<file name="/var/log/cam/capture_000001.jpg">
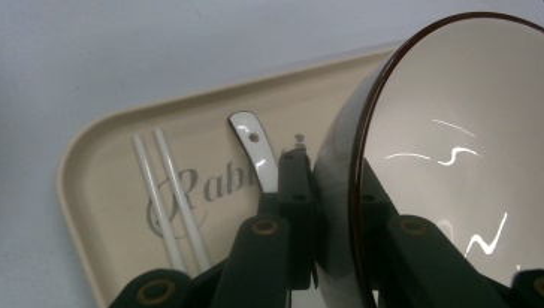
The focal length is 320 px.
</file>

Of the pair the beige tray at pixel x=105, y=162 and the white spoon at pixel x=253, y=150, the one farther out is the white spoon.
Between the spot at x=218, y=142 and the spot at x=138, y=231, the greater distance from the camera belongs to the spot at x=218, y=142.
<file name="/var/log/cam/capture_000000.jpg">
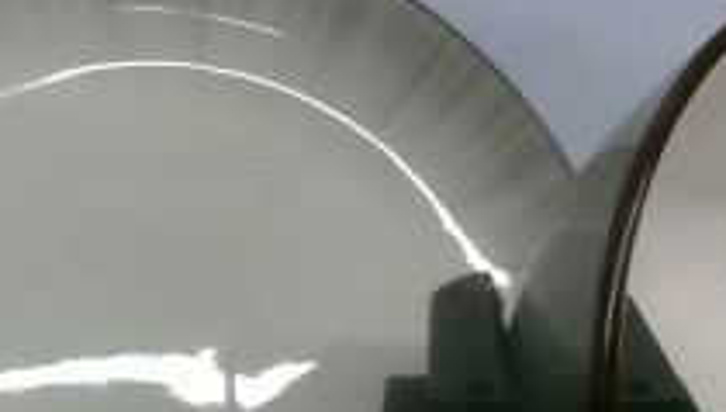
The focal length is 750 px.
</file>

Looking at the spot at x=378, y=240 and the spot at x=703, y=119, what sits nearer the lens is the spot at x=703, y=119.
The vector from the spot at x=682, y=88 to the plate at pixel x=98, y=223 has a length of 12.3 centimeters.
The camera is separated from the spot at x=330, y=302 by 17.5 centimeters.
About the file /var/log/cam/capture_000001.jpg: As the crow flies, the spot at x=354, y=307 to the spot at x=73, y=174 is 13.2 centimeters.
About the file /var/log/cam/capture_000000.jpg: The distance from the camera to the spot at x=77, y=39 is 17.1 centimeters.
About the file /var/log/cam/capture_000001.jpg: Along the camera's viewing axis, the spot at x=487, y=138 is 14.4 centimeters out.
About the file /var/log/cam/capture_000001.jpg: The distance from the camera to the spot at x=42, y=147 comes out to 15.1 centimeters.
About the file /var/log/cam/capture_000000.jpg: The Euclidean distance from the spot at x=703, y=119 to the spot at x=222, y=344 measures 10.6 centimeters.
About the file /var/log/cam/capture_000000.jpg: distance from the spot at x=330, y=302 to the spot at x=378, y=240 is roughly 2.0 centimeters
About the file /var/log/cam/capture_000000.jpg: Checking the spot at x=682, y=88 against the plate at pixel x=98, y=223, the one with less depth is the spot at x=682, y=88.
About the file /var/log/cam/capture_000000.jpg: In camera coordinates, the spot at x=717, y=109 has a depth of 12.2 centimeters.
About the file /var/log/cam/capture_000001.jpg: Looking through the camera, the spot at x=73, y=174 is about 14.6 centimeters away.
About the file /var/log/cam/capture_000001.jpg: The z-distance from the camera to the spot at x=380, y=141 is 14.2 centimeters.
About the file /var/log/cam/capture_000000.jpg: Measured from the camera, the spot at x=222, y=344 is 16.4 centimeters away.
